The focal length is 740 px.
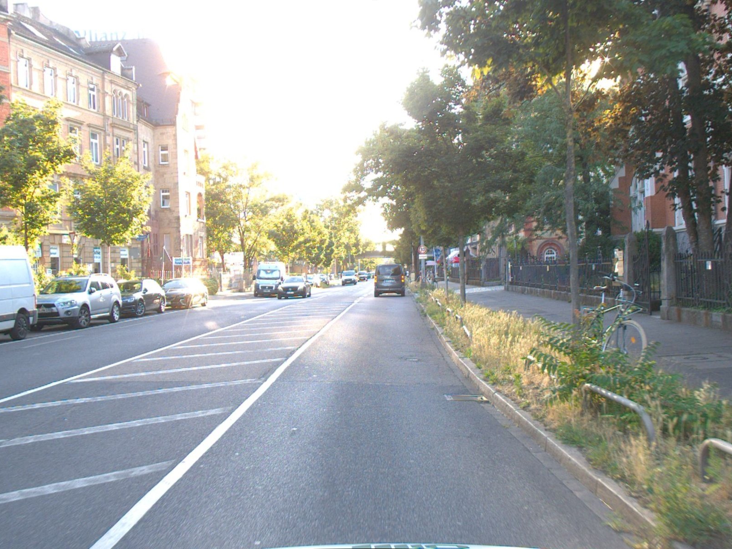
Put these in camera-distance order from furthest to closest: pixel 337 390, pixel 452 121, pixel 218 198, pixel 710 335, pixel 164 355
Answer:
1. pixel 218 198
2. pixel 452 121
3. pixel 164 355
4. pixel 710 335
5. pixel 337 390

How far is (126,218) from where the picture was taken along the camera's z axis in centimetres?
3380

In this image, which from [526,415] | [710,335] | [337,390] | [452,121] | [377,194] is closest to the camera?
[526,415]

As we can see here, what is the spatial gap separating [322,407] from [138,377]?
3.83 meters

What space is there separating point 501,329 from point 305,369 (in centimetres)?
452

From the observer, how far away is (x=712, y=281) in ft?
48.8

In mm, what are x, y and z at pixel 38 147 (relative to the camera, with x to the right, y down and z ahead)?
(-11508, -4274, 26020)

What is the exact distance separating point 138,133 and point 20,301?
41134 millimetres

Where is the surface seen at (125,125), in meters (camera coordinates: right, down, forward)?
(-18.31, -10.81, 56.28)

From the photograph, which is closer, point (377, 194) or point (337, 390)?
point (337, 390)

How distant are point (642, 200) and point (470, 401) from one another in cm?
2949

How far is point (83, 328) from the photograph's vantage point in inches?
923

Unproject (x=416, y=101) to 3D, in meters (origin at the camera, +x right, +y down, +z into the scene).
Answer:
(1.37, -4.47, 19.98)

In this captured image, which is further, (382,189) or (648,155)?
(382,189)

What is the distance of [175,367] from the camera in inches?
479

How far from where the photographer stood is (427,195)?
69.5ft

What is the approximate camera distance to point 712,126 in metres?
14.9

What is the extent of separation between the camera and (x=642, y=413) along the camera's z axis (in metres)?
5.36

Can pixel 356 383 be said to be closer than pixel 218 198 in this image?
Yes

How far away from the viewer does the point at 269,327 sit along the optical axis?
2085 centimetres

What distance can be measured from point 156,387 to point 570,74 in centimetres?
659

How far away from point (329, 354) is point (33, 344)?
8.40 meters

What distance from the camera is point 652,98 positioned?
49.3ft
